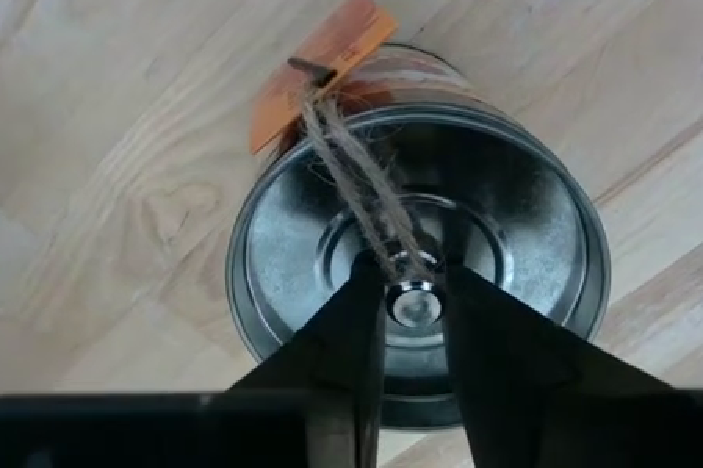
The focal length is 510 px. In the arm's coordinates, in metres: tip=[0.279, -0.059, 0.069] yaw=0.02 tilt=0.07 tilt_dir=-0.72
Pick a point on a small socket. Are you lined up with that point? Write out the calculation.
Small socket: pixel (410, 302)
Going straight down, the gripper lands at: (406, 279)
Gap right in the image ≈ -0.002 m
Gap up in the image ≈ 0.005 m, ignoring height (the point only appears below the landing spot because of the viewpoint)
Image right, in the arm's axes = (cos(yaw), sin(yaw)) = (cos(0.02), sin(0.02)) = (1.000, 0.020)
Image up, in the arm's axes = (-sin(yaw), cos(yaw)) = (-0.020, 1.000)
Move = gap right · image right + gap up · image up = -0.002 · (1.000, 0.020) + 0.005 · (-0.020, 1.000) = (-0.002, 0.005) m
New position = tip + move = (0.279, -0.059) + (-0.002, 0.005) = (0.277, -0.054) m
Distance to move = √((-0.002)² + 0.005²) = 0.005 m
Lined up (within 0.02 m)? 0.005 < 0.02, so yes
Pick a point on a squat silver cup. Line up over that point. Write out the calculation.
Squat silver cup: pixel (418, 240)
Going straight down, the gripper lands at: (406, 279)
Gap right in the image ≈ 0.000 m
Gap up in the image ≈ 0.015 m
Image right, in the arm's axes = (cos(yaw), sin(yaw)) = (cos(0.02), sin(0.02)) = (1.000, 0.020)
Image up, in the arm's axes = (-sin(yaw), cos(yaw)) = (-0.020, 1.000)
Move = gap right · image right + gap up · image up = 0.000 · (1.000, 0.020) + 0.015 · (-0.020, 1.000) = (0.000, 0.015) m
New position = tip + move = (0.279, -0.059) + (0.000, 0.015) = (0.279, -0.044) m
Distance to move = √(0.000² + 0.015²) = 0.015 m
Lined up to begin with (within 0.02 m)? 0.015 < 0.02, so yes
